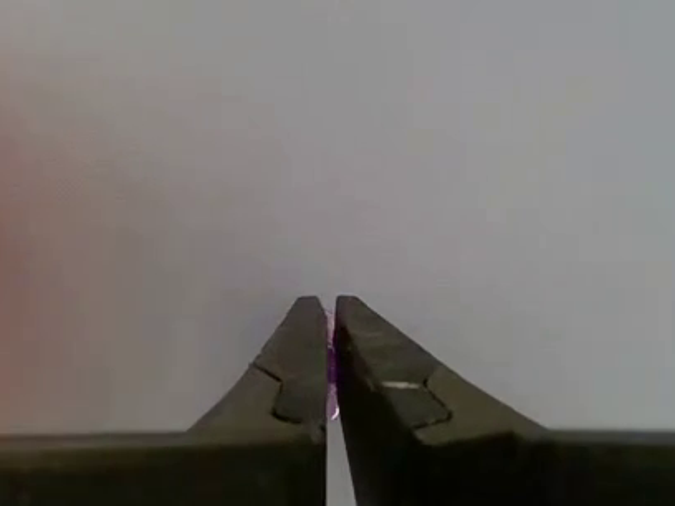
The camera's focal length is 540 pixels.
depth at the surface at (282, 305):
13cm.
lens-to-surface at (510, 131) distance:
14cm.
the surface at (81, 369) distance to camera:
12cm.
